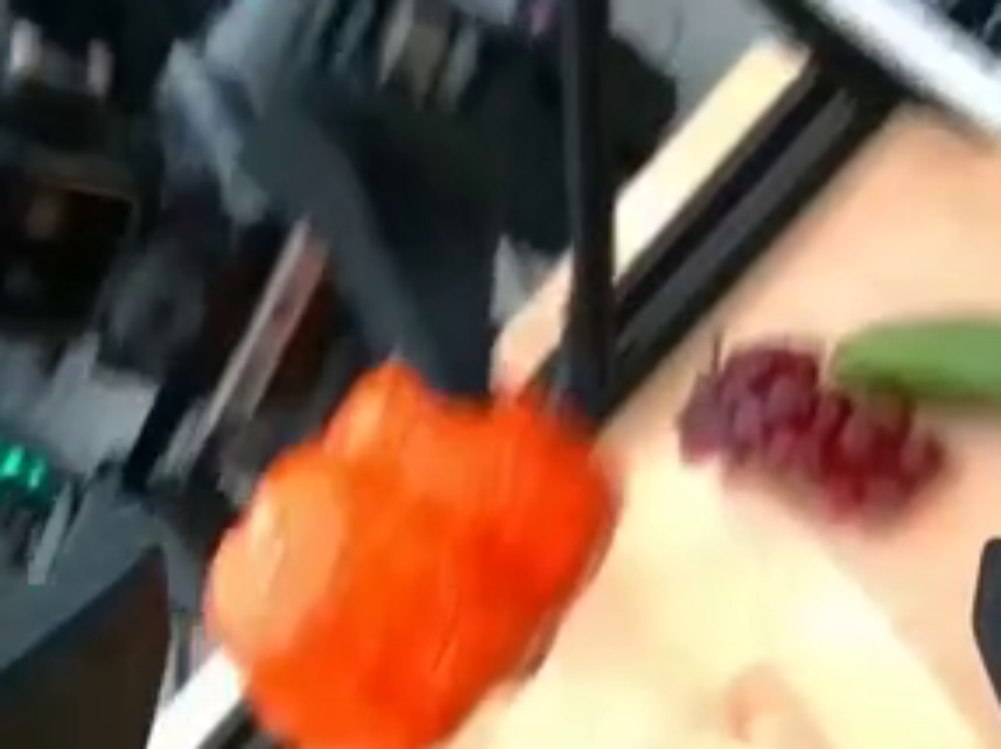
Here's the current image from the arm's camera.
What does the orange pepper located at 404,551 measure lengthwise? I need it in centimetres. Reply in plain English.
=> At its longest, the orange pepper located at 404,551 measures roughly 7.7 centimetres.
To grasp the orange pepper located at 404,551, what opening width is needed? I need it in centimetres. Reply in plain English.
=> The real-world width of the orange pepper located at 404,551 is close to 5.5 centimetres.
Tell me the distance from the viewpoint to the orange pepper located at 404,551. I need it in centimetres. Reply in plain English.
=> Along the camera's viewing axis, the orange pepper located at 404,551 is 18.8 centimetres out.
